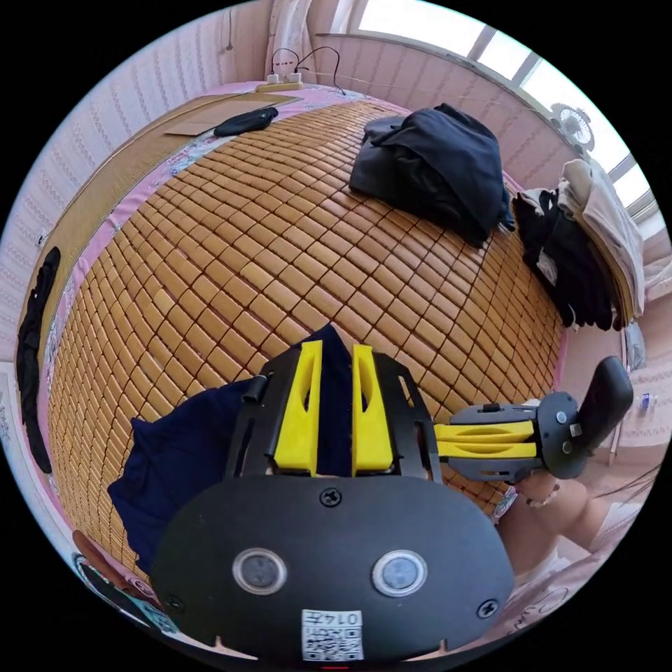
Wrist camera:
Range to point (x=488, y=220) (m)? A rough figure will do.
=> 0.27 meters
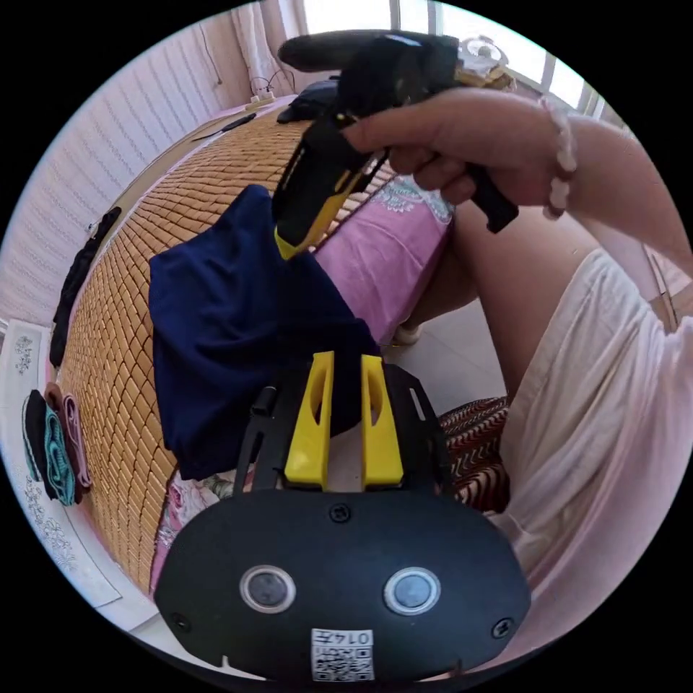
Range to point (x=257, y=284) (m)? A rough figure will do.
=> 0.21 meters
